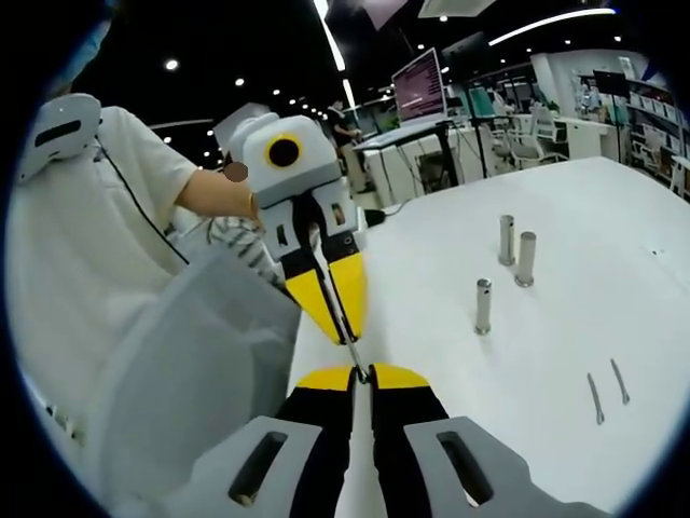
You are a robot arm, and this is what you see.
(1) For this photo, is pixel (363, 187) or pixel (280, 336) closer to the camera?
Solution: Pixel (280, 336)
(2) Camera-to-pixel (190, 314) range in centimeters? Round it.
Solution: 22 cm
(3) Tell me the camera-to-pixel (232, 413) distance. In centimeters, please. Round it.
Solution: 19 cm
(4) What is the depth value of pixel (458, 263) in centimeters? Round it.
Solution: 30 cm
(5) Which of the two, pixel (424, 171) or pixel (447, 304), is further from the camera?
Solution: Pixel (424, 171)
